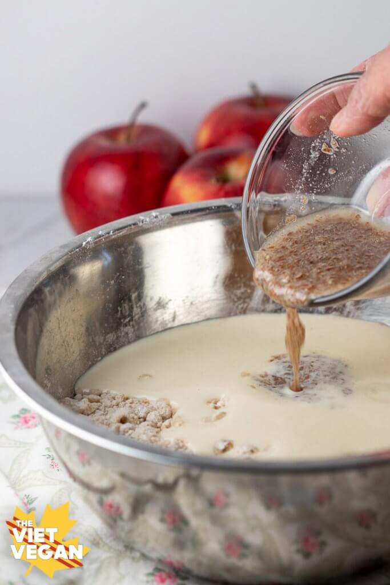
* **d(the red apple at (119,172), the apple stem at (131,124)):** 37 millimeters.
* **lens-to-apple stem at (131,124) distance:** 771 millimeters.
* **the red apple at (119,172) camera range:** 753 millimeters.
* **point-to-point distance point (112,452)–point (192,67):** 408 millimeters.
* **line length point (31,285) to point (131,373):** 68 millimeters.
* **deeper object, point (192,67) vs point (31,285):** Point (192,67).
